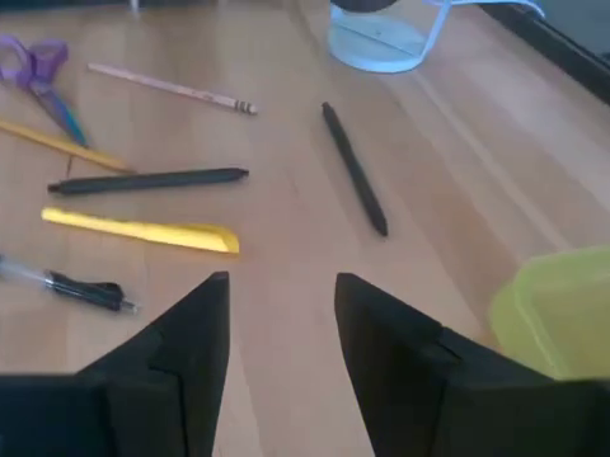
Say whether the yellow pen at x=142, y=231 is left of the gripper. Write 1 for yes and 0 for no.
1
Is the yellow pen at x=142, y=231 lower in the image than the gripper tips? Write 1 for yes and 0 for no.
0
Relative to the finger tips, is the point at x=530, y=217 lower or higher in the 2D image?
higher
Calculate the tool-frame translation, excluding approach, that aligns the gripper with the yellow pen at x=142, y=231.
left by 78 mm, down by 40 mm
